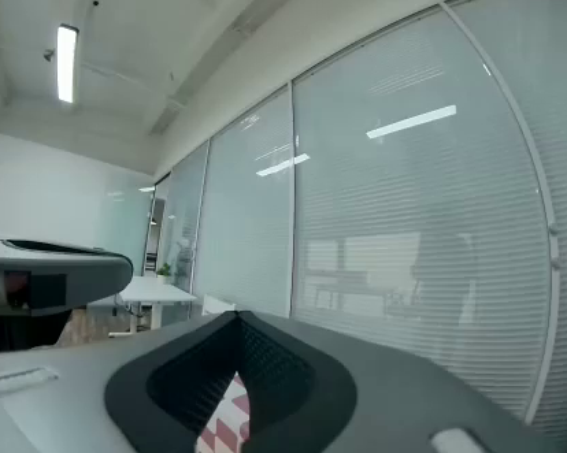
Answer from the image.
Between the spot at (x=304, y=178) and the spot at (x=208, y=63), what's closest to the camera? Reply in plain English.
That's the spot at (x=304, y=178).

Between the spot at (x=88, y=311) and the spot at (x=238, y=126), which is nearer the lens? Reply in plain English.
The spot at (x=238, y=126) sits closer.

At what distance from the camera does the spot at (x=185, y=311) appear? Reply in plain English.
The camera is 1.68 m from the spot at (x=185, y=311).

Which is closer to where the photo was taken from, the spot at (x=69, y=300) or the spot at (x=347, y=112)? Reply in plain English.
The spot at (x=69, y=300) is closer.

